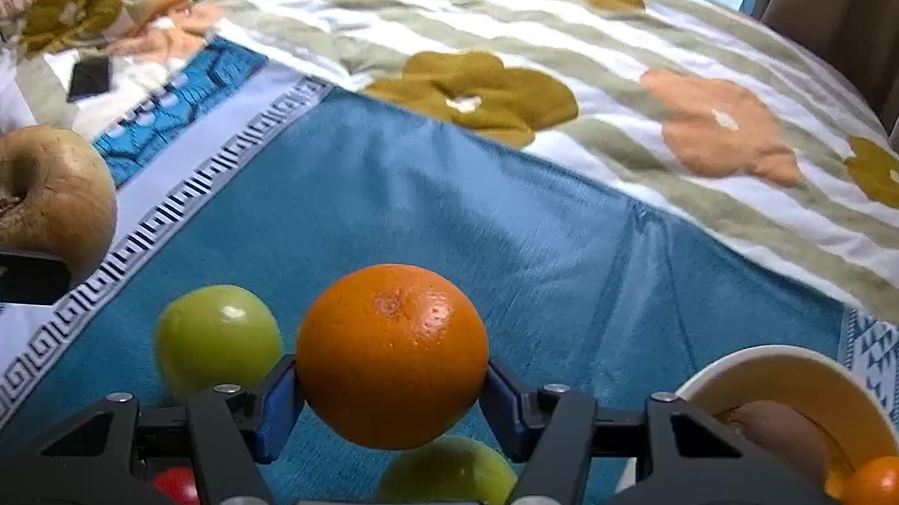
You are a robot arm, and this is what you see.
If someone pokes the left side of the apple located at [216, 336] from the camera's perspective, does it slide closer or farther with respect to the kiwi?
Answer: closer
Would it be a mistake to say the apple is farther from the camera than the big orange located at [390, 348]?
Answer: no
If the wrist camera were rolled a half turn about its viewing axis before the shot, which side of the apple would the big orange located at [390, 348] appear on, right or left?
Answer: left
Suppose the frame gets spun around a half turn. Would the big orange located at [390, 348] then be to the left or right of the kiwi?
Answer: right
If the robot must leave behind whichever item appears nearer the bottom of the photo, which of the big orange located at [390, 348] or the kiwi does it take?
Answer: the big orange
